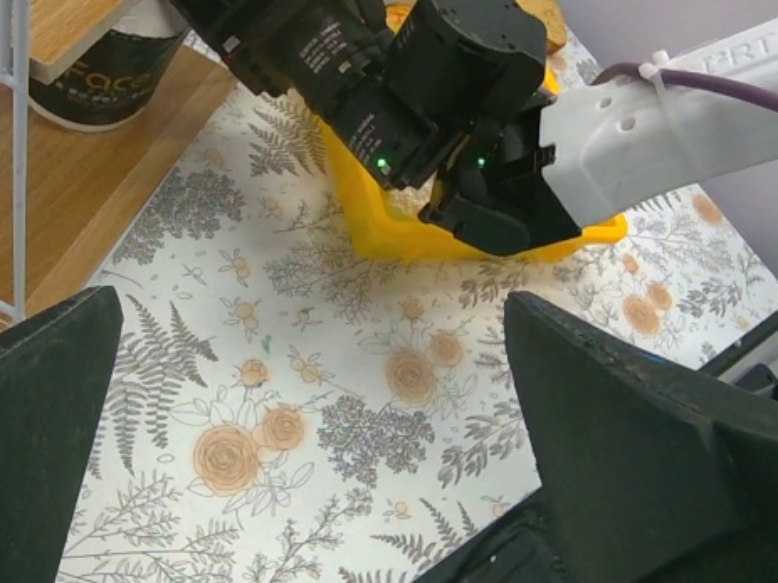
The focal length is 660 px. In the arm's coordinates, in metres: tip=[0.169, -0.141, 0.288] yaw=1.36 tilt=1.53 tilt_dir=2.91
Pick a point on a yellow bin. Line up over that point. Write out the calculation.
Yellow bin: at (383, 232)
Where the gripper would land: (118, 539)
Gap right in the image ≈ 0.135 m
Gap up in the image ≈ 0.196 m
Image right, in the arm's axes = (cos(yaw), sin(yaw)) = (cos(1.36), sin(1.36)) = (0.209, 0.978)
Image up, in the arm's axes = (-sin(yaw), cos(yaw)) = (-0.978, 0.209)
Move = gap right × image right + gap up × image up = 0.135 × (0.209, 0.978) + 0.196 × (-0.978, 0.209) = (-0.163, 0.173) m
Goal = tip + move = (0.169, -0.141) + (-0.163, 0.173) = (0.006, 0.032) m
Distance to move = √((-0.163)² + 0.173²) = 0.238 m
Lined up before moving (within 0.02 m)? 0.238 ≥ 0.02, so no
